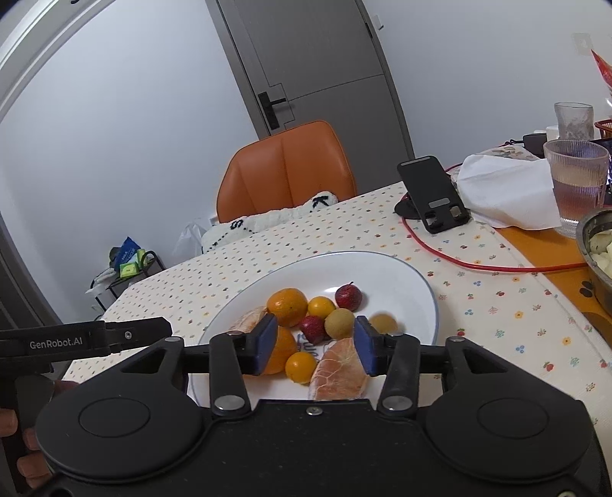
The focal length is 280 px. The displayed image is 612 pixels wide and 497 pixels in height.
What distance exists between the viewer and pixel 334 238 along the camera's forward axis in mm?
415

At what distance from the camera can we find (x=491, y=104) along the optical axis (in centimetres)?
75.4

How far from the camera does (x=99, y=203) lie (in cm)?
161.4

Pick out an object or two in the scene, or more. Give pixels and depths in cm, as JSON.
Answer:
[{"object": "red fruit", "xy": [313, 328], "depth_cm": 23.3}, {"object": "white plate", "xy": [417, 283], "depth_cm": 21.6}, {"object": "peeled pomelo segment", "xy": [340, 369], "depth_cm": 18.6}, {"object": "blurred brown fruit", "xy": [383, 323], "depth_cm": 20.9}]

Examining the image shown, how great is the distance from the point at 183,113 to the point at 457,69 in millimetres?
1489

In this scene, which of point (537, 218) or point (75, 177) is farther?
point (75, 177)

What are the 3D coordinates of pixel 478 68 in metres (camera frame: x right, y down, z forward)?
(0.568, -0.639, 0.714)

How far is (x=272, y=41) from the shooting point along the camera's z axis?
4.290 ft

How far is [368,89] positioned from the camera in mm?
1486

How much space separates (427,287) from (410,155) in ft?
5.545

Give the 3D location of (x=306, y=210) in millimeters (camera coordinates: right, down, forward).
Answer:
(-20, -110, 736)

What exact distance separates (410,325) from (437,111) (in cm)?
129.7

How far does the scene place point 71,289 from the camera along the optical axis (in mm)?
1883

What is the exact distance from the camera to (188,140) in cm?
153.6

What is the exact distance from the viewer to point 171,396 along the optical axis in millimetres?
54

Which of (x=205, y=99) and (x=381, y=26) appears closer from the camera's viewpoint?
(x=381, y=26)

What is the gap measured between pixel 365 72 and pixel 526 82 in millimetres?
1117

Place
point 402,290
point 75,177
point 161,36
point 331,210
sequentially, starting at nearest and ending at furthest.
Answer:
point 402,290 → point 331,210 → point 161,36 → point 75,177
